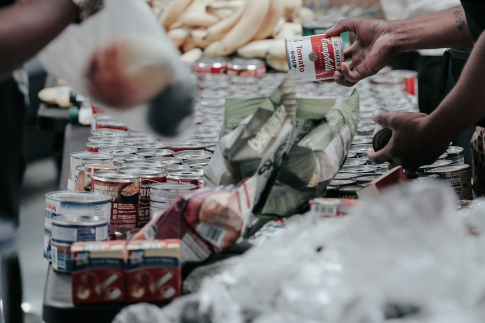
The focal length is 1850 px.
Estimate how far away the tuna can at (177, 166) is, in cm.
289.3
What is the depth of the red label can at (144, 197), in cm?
277.9
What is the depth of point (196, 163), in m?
2.951
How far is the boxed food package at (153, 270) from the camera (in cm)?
253.4
